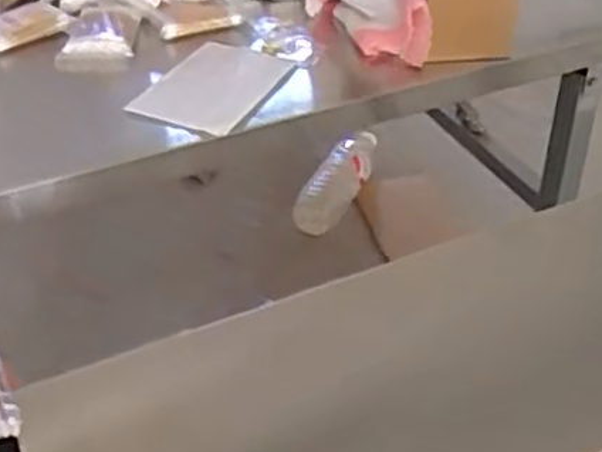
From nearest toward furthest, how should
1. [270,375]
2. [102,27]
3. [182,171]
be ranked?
[102,27]
[182,171]
[270,375]

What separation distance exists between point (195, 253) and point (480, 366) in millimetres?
835

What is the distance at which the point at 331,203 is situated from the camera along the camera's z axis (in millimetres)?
1349

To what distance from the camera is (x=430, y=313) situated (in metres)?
1.92

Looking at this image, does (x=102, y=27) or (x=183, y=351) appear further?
(x=183, y=351)

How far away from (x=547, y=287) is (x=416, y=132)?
0.60m

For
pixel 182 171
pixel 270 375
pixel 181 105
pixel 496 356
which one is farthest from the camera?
pixel 270 375

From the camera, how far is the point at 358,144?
141.5 centimetres

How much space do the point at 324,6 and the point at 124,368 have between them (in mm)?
1475

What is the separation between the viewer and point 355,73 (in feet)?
2.58

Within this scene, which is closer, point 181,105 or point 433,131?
point 181,105

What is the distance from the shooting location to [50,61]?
784 mm

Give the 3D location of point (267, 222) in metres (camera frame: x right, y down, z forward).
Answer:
(-0.050, -0.007, 1.354)

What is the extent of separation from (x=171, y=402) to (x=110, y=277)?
97.1 centimetres

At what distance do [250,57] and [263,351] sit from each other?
1364 mm

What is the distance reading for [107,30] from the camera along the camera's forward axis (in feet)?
2.56

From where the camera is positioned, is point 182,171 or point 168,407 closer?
point 182,171

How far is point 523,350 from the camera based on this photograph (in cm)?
184.0

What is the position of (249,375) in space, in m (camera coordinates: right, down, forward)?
(-0.117, 0.335, 2.098)

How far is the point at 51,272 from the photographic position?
120.5 cm

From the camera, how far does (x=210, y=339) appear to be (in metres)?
2.10

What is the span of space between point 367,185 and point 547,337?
652mm

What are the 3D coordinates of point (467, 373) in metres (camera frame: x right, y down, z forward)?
(0.352, 0.304, 1.916)
